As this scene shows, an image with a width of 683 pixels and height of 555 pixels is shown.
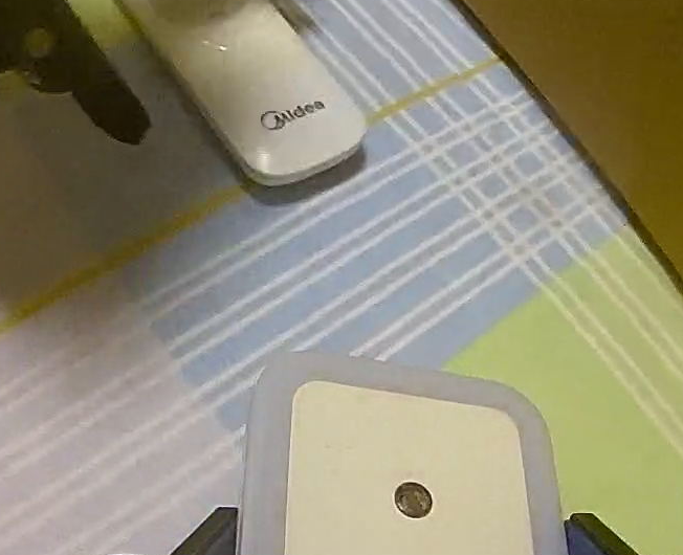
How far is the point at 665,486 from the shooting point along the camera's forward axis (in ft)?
0.653

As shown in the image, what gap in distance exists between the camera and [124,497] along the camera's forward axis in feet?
0.577

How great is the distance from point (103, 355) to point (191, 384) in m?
0.024

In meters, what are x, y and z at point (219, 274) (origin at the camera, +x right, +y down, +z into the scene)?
(-0.033, -0.001, 0.208)

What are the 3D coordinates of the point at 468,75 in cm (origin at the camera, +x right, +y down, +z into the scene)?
(4.2, -6.9, 25.9)

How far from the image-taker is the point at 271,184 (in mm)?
223

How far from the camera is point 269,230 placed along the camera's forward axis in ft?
0.711

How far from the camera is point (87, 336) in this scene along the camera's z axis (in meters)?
0.193

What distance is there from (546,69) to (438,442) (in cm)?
15.5

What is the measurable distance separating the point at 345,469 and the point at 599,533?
0.142 feet

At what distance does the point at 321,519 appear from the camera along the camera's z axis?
0.119 meters

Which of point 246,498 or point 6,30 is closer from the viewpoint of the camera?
point 246,498

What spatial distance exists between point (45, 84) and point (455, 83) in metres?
0.140

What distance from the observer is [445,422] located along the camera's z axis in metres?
0.137

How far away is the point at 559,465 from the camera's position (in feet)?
0.648

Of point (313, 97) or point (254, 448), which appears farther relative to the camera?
point (313, 97)

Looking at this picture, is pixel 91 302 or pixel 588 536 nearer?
pixel 588 536
